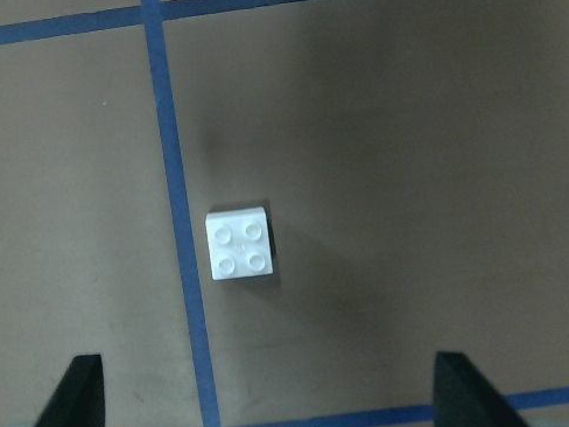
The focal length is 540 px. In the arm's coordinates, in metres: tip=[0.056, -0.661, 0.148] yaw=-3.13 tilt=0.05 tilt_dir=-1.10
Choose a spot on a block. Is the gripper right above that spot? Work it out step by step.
Block: pixel (238, 232)
Where the gripper would land: (260, 258)
Gap right in the picture ≈ -0.011 m
Gap up in the picture ≈ 0.014 m
Picture right, in the arm's axes = (cos(yaw), sin(yaw)) = (cos(-3.13), sin(-3.13)) = (-1.000, -0.012)
Picture up, in the arm's axes = (-sin(yaw), cos(yaw)) = (0.012, -1.000)
Move = gap right * picture right + gap up * picture up = -0.011 * (-1.000, -0.012) + 0.014 * (0.012, -1.000) = (0.011, -0.014) m
Target = tip + move = (0.056, -0.661) + (0.011, -0.014) = (0.067, -0.675) m
Distance to move = sqrt(0.011^2 + (-0.014)^2) = 0.018 m
Lined up (within 0.02 m)? 0.018 < 0.02, so yes
